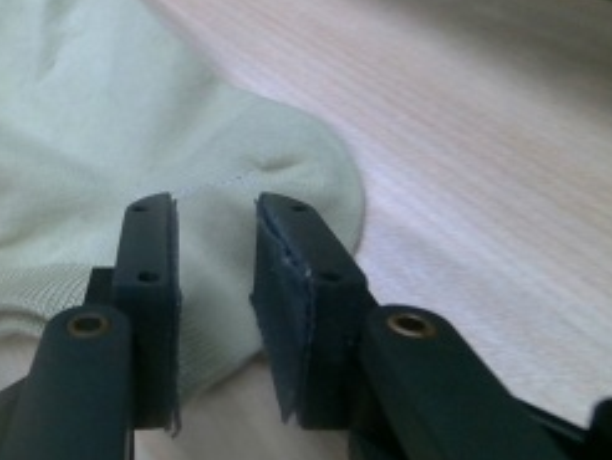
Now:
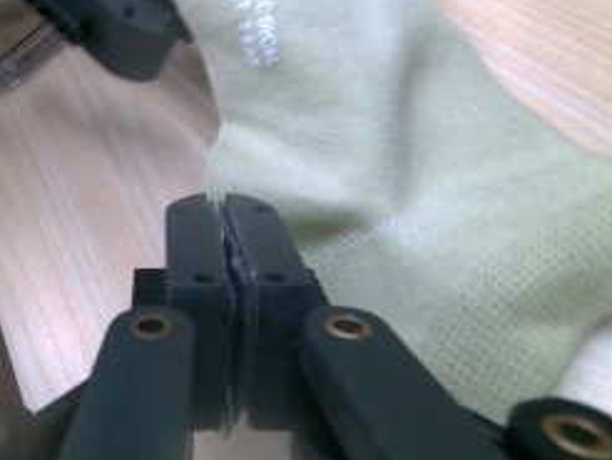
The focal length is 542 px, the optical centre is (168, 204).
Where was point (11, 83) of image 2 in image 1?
out of view
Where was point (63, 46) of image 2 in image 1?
out of view
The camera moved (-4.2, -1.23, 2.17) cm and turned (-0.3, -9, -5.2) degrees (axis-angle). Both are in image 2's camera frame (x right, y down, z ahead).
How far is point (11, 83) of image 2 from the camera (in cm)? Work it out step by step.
Same point in image 1: out of view, so can't triangulate
Estimated depth ≈ 20.8 cm
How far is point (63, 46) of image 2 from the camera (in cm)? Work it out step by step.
Same point in image 1: out of view, so can't triangulate
Estimated depth ≈ 20.6 cm
